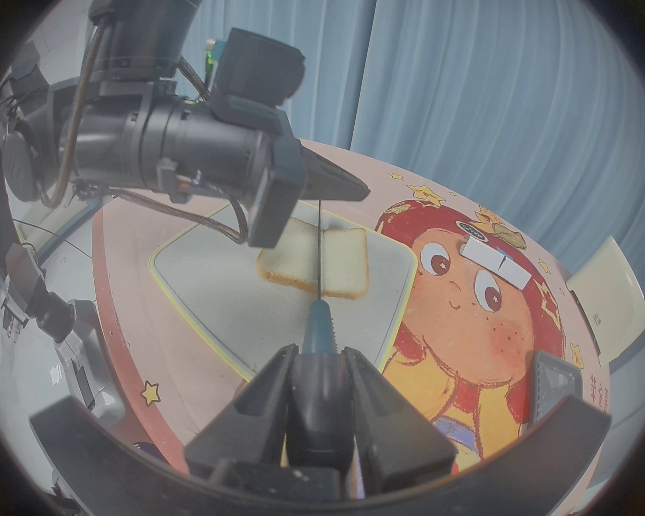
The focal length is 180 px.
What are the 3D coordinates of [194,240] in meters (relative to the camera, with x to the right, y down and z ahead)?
(-0.149, -0.020, 0.184)

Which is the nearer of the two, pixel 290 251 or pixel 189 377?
pixel 189 377

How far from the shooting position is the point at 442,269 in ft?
0.629

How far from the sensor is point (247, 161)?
3.03 inches

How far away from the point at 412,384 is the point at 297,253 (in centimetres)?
14.7

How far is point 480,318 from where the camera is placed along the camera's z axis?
5.91 inches

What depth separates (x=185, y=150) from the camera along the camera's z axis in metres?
0.062

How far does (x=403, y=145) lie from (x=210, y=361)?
100.6 centimetres

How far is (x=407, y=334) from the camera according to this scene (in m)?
0.139

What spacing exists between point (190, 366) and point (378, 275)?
18.0 centimetres

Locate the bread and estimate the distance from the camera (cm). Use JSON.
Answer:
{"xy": [342, 263], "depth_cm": 16.7}

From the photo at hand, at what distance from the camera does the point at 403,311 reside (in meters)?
0.149

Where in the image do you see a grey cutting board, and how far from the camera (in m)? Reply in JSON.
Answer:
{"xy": [217, 281], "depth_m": 0.153}

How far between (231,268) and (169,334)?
3.25 inches

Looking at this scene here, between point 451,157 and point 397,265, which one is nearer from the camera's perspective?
point 397,265

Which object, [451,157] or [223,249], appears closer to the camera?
[223,249]

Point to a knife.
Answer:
(318, 328)

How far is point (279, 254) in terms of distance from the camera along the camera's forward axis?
0.166 meters

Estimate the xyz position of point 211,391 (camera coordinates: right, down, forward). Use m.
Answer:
(-0.078, 0.094, 0.096)

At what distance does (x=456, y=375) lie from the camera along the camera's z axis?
114 mm
